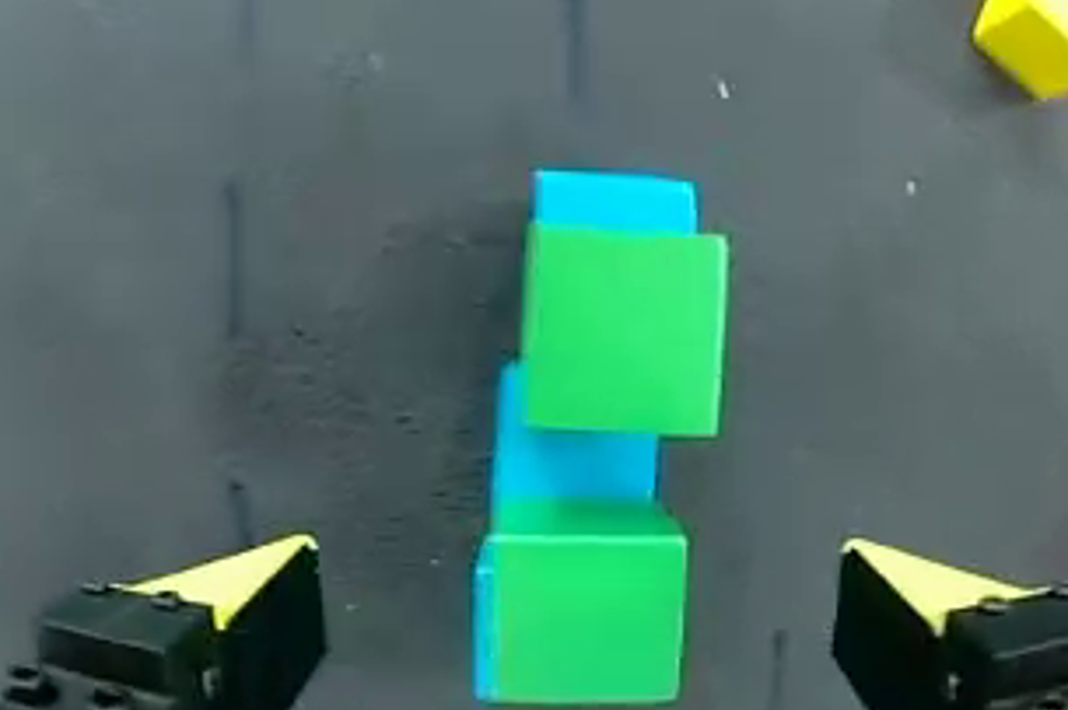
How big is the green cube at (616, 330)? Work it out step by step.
Actual size ≈ 3.0 cm
Edges: (523, 325), (722, 336)
Apparent size = √((722 - 523)² + (336 - 325)²) = 199 px
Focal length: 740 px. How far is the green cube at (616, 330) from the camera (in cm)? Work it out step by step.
Depth = focal length · actual size / apparent size = 740 · 3.0 / 199 = 11.2 cm
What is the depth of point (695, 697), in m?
0.163
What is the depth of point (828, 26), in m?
0.176
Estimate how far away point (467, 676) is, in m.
0.160
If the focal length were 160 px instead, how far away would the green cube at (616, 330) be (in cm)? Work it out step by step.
Depth = focal length · actual size / apparent size = 160 · 3.0 / 199 = 2.4 cm
